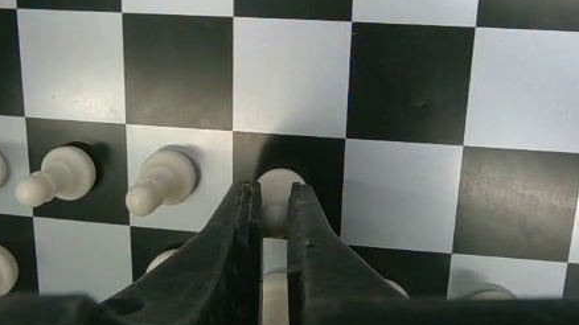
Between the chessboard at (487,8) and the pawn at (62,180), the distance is twelve centimetres.
